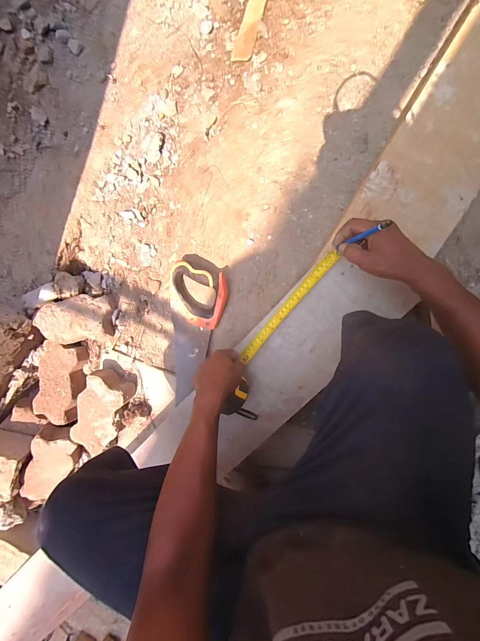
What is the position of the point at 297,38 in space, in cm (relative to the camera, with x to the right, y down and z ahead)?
(11.6, -56.4, 56.2)

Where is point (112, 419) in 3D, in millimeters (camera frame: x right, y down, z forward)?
(-311, 241, 686)

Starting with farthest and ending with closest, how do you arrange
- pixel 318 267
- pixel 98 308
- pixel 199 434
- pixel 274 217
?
pixel 98 308 → pixel 274 217 → pixel 318 267 → pixel 199 434

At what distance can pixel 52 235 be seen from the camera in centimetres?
66.7

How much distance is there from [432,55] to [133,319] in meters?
0.82

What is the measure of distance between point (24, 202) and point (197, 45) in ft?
1.73

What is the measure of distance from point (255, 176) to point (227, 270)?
206 mm

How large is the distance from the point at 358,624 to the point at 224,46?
2.963ft

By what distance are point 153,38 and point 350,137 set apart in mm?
477

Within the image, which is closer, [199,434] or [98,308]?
[199,434]

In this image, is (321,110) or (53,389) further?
(53,389)

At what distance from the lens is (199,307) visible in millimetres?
628

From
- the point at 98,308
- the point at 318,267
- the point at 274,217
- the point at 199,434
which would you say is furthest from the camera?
the point at 98,308

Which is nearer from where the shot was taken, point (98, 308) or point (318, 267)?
point (318, 267)

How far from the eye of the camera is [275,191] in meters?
0.60

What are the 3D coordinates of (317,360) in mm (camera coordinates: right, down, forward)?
(150, 78, 546)

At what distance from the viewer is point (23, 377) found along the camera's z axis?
0.76 meters

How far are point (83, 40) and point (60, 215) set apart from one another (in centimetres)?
37.9

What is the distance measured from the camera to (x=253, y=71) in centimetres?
58.2

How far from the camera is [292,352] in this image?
1.816 feet

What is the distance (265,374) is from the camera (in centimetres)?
56.3

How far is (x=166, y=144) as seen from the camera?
0.63m

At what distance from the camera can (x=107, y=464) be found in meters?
0.47
